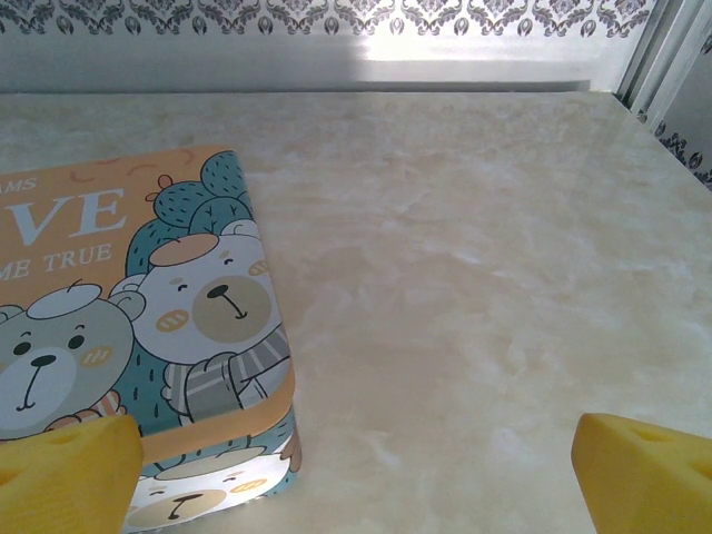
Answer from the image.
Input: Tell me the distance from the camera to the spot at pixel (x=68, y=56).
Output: about 40.5 cm
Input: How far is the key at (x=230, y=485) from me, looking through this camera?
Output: There isn't a key in this view.
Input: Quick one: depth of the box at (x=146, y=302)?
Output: about 12.8 cm
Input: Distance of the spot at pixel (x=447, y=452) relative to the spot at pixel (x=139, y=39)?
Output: about 43.3 cm
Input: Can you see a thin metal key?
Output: no
